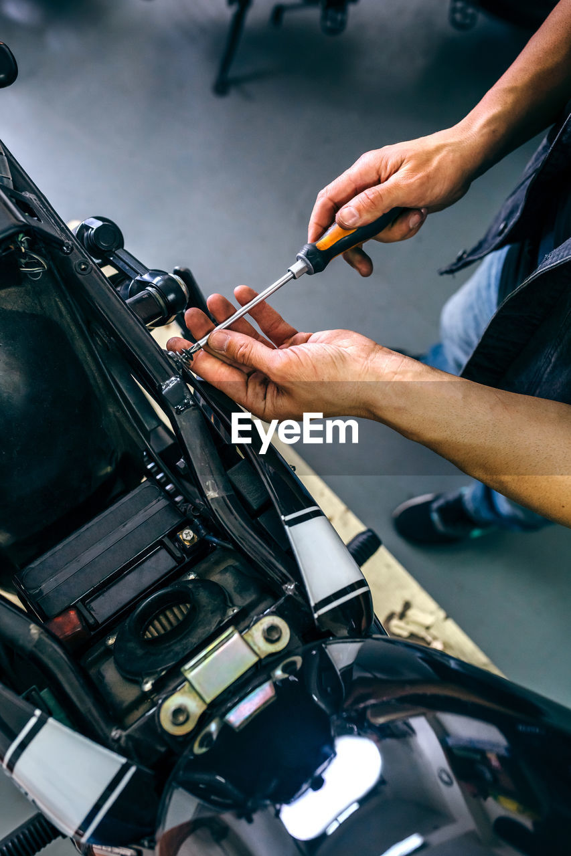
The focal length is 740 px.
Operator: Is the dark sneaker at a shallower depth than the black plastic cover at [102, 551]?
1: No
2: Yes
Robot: 1
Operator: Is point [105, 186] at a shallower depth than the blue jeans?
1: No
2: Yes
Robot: 1
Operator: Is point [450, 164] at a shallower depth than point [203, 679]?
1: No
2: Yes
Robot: 1
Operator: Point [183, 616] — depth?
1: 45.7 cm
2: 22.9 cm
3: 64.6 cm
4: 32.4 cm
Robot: 3
